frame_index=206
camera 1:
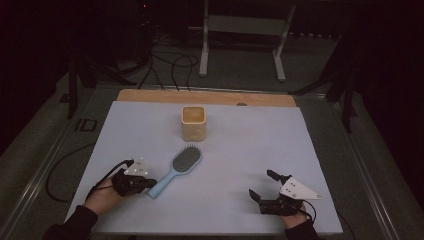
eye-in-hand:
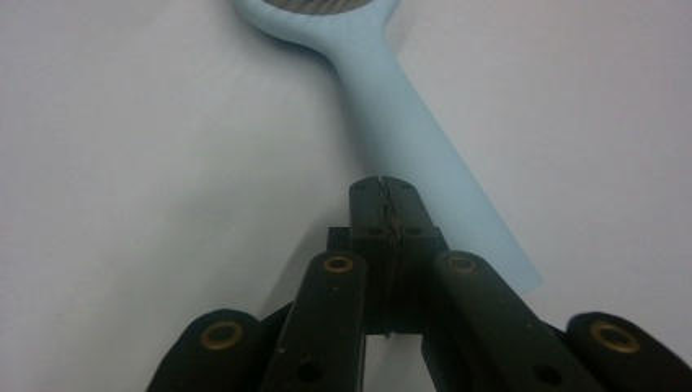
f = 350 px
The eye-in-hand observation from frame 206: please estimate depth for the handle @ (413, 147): 3.9 inches
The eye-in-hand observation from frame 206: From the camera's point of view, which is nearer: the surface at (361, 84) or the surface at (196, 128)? the surface at (361, 84)
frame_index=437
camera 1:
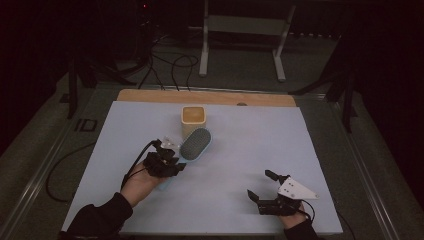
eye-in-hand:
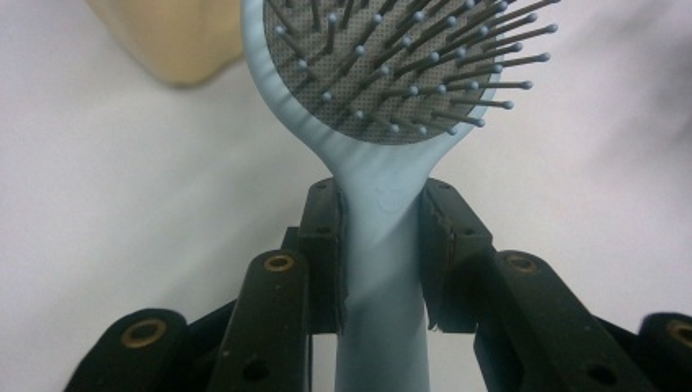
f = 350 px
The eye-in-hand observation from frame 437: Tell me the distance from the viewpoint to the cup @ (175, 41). 6.6 inches
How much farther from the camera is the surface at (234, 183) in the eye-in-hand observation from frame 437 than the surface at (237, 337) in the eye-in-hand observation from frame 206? 5.3 inches
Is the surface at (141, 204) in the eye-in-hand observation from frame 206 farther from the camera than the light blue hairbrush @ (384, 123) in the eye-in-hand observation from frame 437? yep
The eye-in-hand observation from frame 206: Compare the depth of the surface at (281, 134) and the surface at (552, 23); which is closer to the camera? the surface at (281, 134)
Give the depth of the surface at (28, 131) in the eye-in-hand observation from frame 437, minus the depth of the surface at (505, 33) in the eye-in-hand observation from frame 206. 1.7 inches
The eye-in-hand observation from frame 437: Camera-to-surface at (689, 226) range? 8.2 inches
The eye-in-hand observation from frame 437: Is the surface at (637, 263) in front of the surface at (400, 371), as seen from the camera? nope
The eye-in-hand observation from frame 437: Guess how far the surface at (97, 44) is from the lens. 8.5 inches
